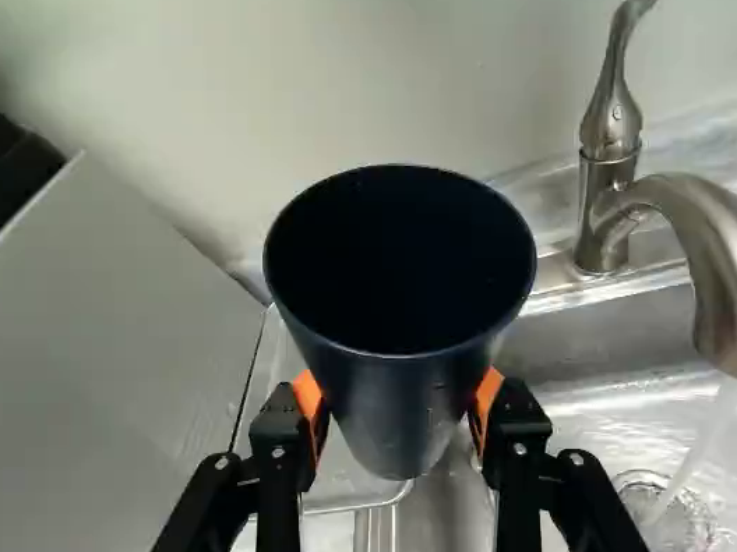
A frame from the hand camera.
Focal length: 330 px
From the look of it, the spot at pixel (221,212) is 50.4 centimetres from the camera.
A straight line from the spot at pixel (686,519) to the drain @ (669,522) would be 1.9 centimetres long.
From the look of it, the drain @ (669,522) is 35.3 centimetres from the camera.
The camera is separated from the spot at pixel (686,519) by 34.6 centimetres.
The spot at pixel (224,437) is at a depth of 40.9 centimetres.
From the camera's viewpoint, the closer of the spot at pixel (575,446) and the spot at pixel (237,85) is the spot at pixel (237,85).
